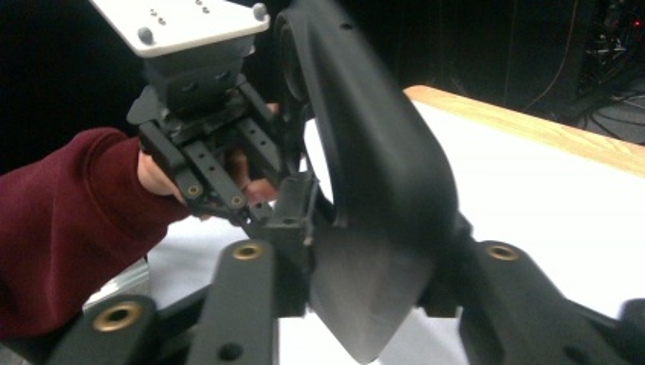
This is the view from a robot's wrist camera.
Question: Which of the two, the spot at pixel (266, 148) or the case located at (373, 169), is further from the camera?
Answer: The spot at pixel (266, 148) is farther.

Question: distance camera the spot at pixel (461, 152)
Answer: I'd estimate 0.450 meters.

Question: Is the spot at pixel (537, 70) farther from the camera than the spot at pixel (606, 168)? True or false?
Answer: True

Question: What's the range from the camera to the spot at pixel (481, 108)?
Answer: Roughly 0.571 meters.

Question: Compare the depth of the spot at pixel (143, 183) and the spot at pixel (376, 19). Which is farther?
Answer: The spot at pixel (376, 19) sits farther back.

